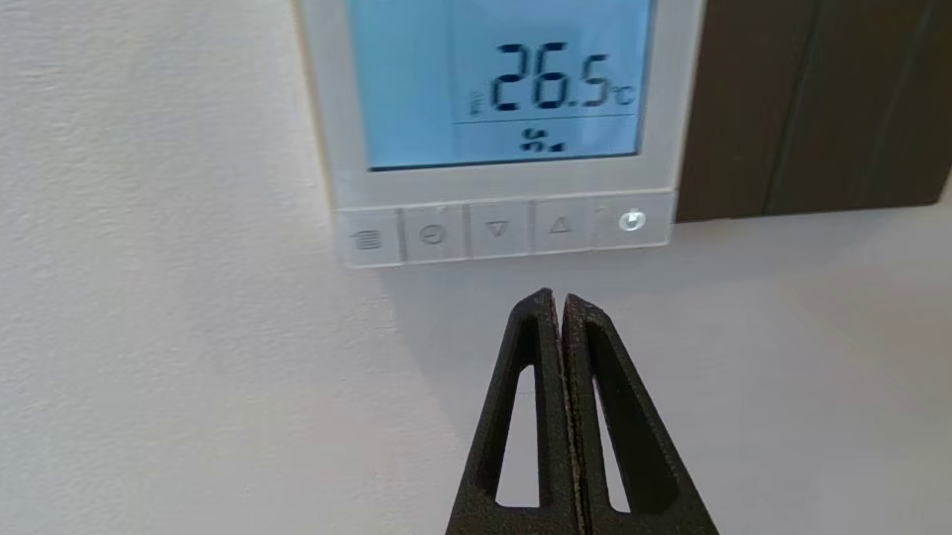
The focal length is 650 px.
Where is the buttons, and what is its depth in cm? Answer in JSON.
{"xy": [496, 230], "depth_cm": 15.5}
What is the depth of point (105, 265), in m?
0.17
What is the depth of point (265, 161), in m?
0.16
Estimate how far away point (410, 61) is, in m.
0.13
